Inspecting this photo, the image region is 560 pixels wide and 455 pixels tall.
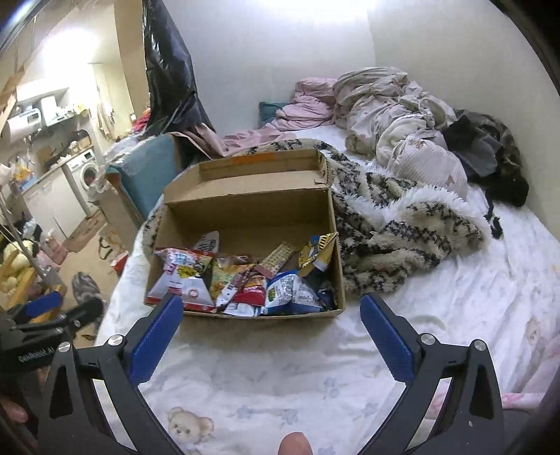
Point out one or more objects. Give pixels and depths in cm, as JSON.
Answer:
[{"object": "snack packets", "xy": [242, 280], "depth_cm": 30.9}, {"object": "open cardboard box", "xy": [252, 214], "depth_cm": 37.9}, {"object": "bed", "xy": [315, 368], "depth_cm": 24.8}]

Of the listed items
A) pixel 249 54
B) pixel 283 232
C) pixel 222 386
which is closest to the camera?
pixel 222 386

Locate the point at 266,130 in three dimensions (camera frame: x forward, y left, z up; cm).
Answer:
(129.8, 3.3, 67.1)

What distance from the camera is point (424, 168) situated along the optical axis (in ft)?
1.360

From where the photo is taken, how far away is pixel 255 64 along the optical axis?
1.299 meters

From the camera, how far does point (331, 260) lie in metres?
0.305

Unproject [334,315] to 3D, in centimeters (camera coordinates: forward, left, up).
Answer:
(26.7, -8.5, -11.1)

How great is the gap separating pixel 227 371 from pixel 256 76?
179.6 cm

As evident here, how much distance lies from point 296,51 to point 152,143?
4.436ft

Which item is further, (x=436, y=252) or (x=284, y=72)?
(x=284, y=72)

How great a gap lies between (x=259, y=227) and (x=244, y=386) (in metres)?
0.284

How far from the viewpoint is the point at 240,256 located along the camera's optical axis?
1.287 ft

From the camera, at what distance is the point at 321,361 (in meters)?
0.253

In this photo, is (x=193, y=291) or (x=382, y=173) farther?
(x=382, y=173)

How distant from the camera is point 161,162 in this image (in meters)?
0.766

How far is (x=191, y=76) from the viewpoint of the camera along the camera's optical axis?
828mm

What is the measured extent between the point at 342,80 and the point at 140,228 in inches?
53.71

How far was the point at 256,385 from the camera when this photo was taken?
23.9 cm
